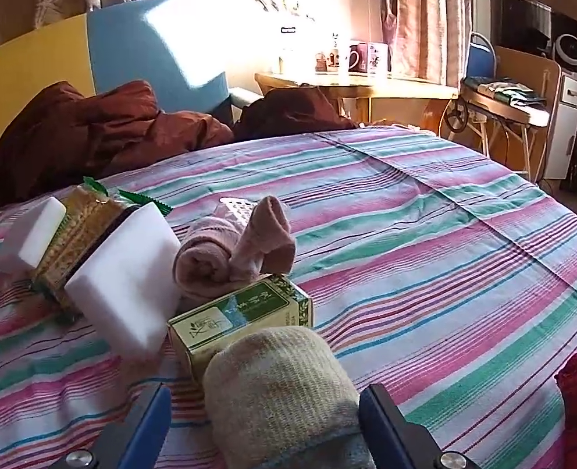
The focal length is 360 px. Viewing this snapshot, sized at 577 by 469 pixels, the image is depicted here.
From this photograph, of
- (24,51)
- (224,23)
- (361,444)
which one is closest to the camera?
(361,444)

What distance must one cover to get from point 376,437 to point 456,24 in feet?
5.535

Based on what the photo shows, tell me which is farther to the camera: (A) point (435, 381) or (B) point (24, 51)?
(B) point (24, 51)

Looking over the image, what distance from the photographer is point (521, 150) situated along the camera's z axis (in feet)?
5.188

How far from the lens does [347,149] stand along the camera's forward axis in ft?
1.618

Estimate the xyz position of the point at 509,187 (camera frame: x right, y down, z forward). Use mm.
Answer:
(292, -74, 407)

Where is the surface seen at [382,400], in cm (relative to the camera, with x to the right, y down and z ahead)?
(2.8, 4.7, 9.3)

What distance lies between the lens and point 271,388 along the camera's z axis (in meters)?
0.117

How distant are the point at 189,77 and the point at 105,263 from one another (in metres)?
0.936

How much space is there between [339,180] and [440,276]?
18.6 cm

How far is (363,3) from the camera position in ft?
4.289

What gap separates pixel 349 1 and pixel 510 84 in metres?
0.856

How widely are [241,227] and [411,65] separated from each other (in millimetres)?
1523

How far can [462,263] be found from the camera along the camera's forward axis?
0.263 metres

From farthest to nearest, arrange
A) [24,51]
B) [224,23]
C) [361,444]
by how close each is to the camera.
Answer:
1. [224,23]
2. [24,51]
3. [361,444]

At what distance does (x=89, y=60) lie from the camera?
813 mm

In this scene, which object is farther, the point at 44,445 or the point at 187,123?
the point at 187,123

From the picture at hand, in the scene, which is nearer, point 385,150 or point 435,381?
point 435,381

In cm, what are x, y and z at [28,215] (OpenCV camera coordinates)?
(-23.0, -2.7, 25.9)

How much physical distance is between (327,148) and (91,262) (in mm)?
396

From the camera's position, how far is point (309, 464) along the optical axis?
9.8 centimetres

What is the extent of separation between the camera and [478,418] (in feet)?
0.475

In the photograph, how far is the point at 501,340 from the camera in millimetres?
190
